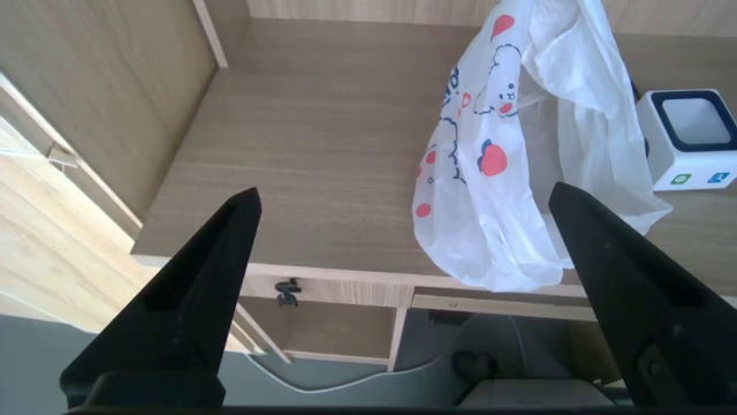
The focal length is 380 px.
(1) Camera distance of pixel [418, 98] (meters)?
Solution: 0.566
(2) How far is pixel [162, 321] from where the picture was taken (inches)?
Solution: 3.1
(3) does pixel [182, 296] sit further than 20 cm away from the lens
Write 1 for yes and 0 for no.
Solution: 0
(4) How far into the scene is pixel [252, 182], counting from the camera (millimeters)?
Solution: 479
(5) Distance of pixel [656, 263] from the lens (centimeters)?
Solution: 8.7
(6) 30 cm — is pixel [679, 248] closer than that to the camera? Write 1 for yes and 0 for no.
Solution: 0
